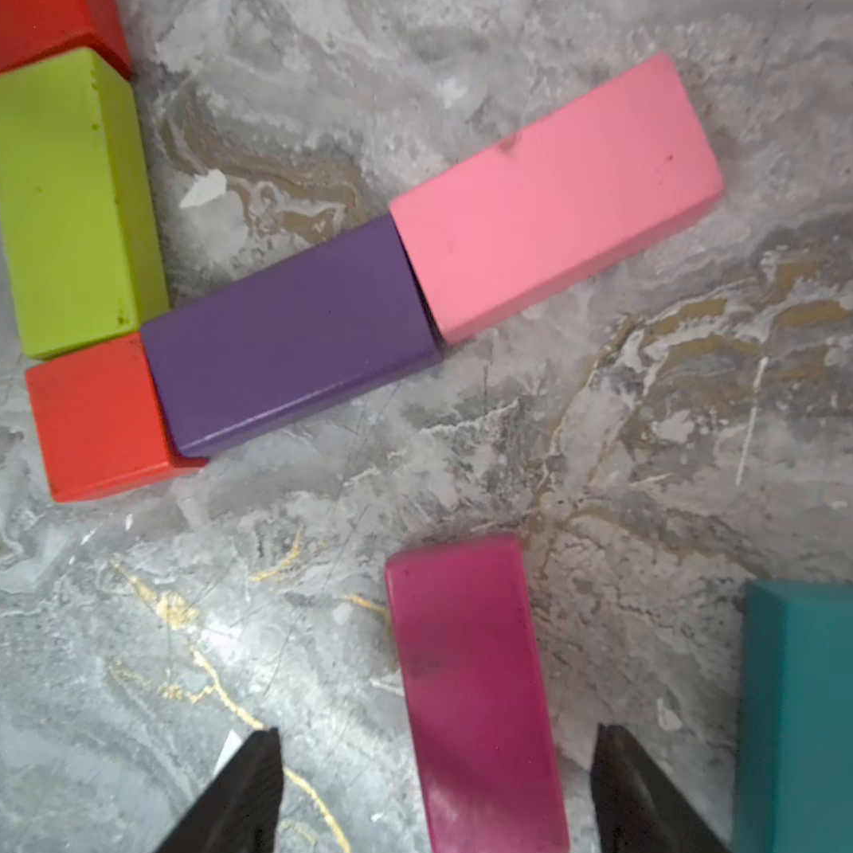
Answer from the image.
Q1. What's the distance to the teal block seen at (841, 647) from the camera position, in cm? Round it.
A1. 10 centimetres

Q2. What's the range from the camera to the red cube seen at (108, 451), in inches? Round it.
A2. 5 inches

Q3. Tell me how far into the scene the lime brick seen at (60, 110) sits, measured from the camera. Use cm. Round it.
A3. 12 centimetres

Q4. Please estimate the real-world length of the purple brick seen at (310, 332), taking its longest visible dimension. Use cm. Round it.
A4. 6 centimetres

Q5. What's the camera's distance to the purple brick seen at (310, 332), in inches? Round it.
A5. 4 inches

